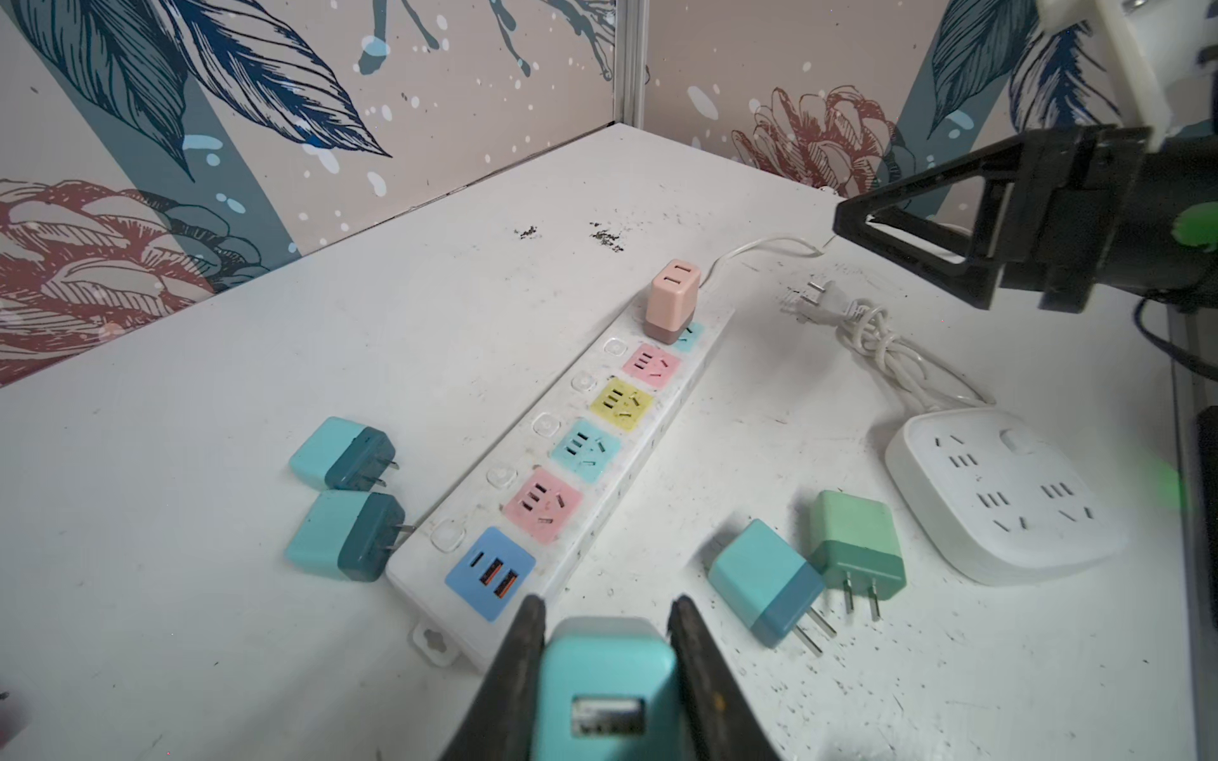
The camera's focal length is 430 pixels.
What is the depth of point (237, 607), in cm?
23.5
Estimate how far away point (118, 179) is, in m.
0.368
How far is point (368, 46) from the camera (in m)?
0.463
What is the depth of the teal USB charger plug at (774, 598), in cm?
22.0
